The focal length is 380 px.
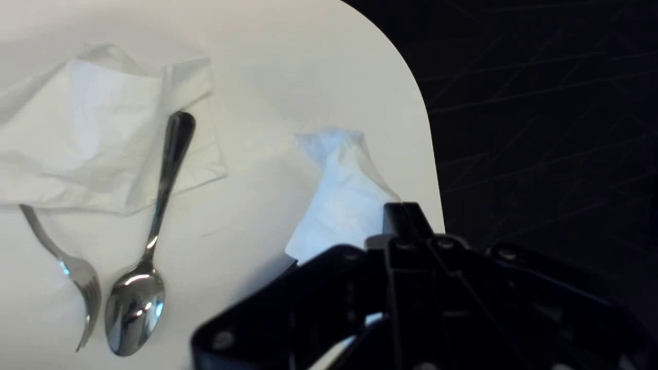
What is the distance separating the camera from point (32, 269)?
258 millimetres

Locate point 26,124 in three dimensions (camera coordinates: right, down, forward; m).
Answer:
(-0.178, -0.036, 0.220)

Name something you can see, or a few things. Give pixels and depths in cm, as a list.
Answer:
- thin white napkin (342, 210): 19.0 cm
- fork (77, 272): 26.3 cm
- spoon (136, 303): 27.0 cm

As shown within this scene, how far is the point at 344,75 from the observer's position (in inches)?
12.68

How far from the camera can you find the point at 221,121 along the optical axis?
0.289 m

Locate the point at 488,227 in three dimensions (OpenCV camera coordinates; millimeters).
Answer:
(609, 161, 1477)

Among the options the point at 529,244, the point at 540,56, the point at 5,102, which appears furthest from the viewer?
the point at 529,244

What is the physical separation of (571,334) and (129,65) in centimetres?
24.7

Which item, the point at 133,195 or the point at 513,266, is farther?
the point at 133,195

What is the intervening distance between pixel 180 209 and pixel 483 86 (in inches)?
51.44

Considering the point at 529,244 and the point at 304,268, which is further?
the point at 529,244

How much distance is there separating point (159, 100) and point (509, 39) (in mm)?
1450

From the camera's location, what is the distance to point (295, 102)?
0.309 m

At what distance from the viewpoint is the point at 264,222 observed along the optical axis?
31.8cm

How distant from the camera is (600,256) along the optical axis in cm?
184.1

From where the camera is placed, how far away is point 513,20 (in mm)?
1366

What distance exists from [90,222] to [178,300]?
8.8 cm

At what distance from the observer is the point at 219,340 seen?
0.085 meters
